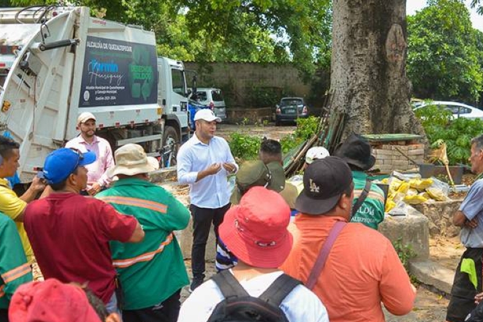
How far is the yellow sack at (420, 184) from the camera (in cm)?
811.7
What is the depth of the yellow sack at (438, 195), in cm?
799.6
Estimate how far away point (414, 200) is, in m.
7.734
